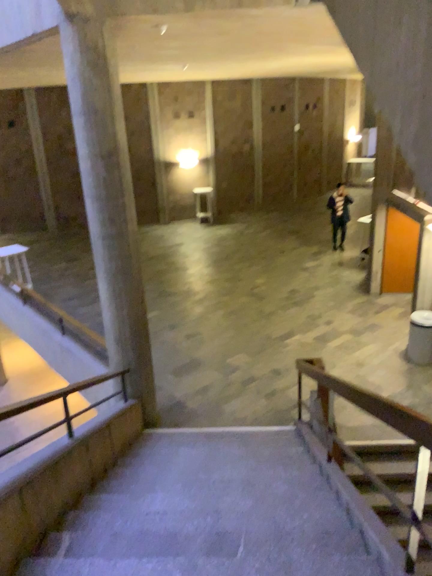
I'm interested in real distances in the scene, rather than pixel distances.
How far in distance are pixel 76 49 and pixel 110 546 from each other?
4269 mm

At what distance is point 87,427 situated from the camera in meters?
3.81

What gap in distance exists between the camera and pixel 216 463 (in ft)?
13.5

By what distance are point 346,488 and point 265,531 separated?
0.78 m

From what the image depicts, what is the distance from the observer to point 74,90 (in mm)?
4727

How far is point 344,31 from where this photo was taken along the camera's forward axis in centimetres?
389

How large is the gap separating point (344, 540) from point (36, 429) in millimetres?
2015

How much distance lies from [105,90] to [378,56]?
2957 mm

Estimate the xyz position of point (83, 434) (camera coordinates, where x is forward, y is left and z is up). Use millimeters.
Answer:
(3660, 1008, -1167)

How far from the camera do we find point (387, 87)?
2.87 m

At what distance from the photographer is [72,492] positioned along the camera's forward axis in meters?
3.39

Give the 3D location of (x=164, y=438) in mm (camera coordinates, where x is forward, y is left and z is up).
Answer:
(4969, 527, -1631)

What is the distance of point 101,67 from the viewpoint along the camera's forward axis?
4.82m

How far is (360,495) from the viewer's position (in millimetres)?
3053

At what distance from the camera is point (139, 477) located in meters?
3.86

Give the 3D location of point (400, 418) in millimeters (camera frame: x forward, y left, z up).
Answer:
(2248, -871, -643)

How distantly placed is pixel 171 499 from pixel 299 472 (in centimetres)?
114
